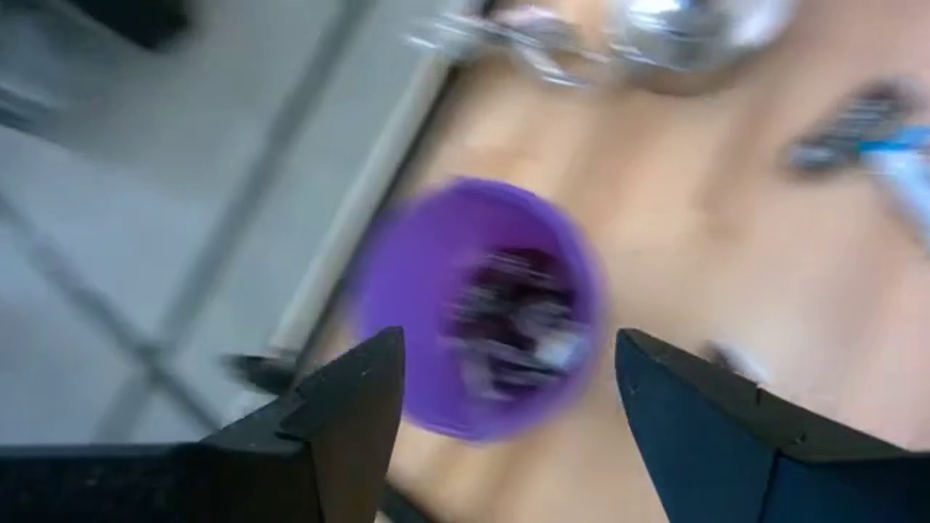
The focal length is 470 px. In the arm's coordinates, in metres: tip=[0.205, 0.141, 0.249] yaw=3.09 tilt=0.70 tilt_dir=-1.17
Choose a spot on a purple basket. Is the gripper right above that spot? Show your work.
Purple basket: at (483, 215)
Going straight down, the gripper lands at: (586, 374)
Error right in the picture: about -0.065 m
Error up in the picture: about 0.107 m
Picture right, in the arm's axes = (cos(yaw), sin(yaw)) = (cos(3.09), sin(3.09)) = (-0.999, 0.052)
Picture up, in the arm's axes = (-sin(yaw), cos(yaw)) = (-0.052, -0.999)
Move = error right * picture right + error up * picture up = -0.065 * (-0.999, 0.052) + 0.107 * (-0.052, -0.999) = (0.059, -0.110) m
Target = tip + move = (0.205, 0.141) + (0.059, -0.110) = (0.264, 0.031) m
Length of the move = sqrt(0.059^2 + (-0.110)^2) = 0.125 m
Lined up (within 0.02 m)? 0.125 >= 0.02, so no
